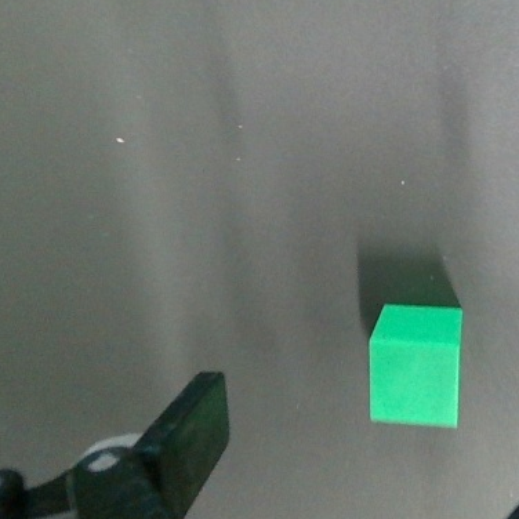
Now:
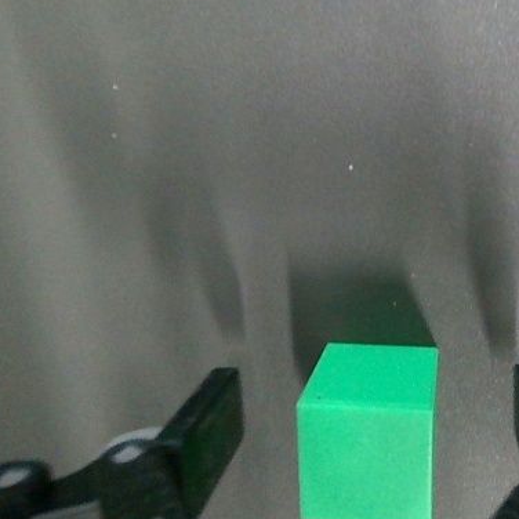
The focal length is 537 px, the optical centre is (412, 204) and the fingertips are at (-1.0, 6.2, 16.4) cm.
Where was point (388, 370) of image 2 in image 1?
[428, 321]
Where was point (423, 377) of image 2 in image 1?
[452, 327]
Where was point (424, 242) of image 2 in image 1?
[452, 234]
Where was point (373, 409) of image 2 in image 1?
[418, 345]
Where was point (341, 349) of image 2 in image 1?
[395, 308]
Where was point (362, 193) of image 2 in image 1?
[410, 200]
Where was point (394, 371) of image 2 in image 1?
[432, 322]
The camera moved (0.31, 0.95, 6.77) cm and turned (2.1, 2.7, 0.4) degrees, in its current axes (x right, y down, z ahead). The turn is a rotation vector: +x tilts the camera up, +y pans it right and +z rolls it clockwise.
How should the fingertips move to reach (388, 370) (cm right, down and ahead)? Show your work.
In image 1: (428, 321)
Lens distortion: small
Corrected for the turn = (428, 321) rotated by (-2.1, -2.7, -0.4) degrees = (404, 342)
Shift in y = 342 − 370 = -28 px
Pixels from centre = 342 − 204 = 138 px
Depth = (focal length × move down − pixels from centre × move ahead) / shift = (537 × 0.95 − 138 × 6.77) / (-28) = (510.15 − 934.26) / (-28) = -424.11 / (-28) = 15.1 cm
Right of the camera = (x − centre x) × depth / focal length = (388 − 412) × 15.1 / 537 = -0.7 cm
Down from the camera = (y − centre y) × depth / focal length = (370 − 204) × 15.1 / 537 = 4.7 cm
Offset = (right, down, depth) − fingertips = (-0.7, 4.7, 15.1) − (-1.0, 6.2, 16.4) = (0.3, -1.5, -1.3) cm
Would closing now pinch that exact spot? maybe
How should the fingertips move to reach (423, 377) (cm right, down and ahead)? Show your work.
In image 1: (452, 327)
Lens distortion: small
Corrected for the turn = (452, 327) rotated by (-2.1, -2.7, -0.4) degrees = (428, 347)
Shift in y = 347 − 377 = -30 px
Pixels from centre = 347 − 204 = 143 px
Depth = (focal length × move down − pixels from centre × move ahead) / shift = (537 × 0.95 − 143 × 6.77) / (-30) = (510.15 − 968.11) / (-30) = -457.96 / (-30) = 15.3 cm
Right of the camera = (x − centre x) × depth / focal length = (423 − 412) × 15.3 / 537 = 0.3 cm
Down from the camera = (y − centre y) × depth / focal length = (377 − 204) × 15.3 / 537 = 4.9 cm
Offset = (right, down, depth) − fingertips = (0.3, 4.9, 15.3) − (-1.0, 6.2, 16.4) = (1.3, -1.3, -1.1) cm
Would closing now pinch that exact spot? maybe
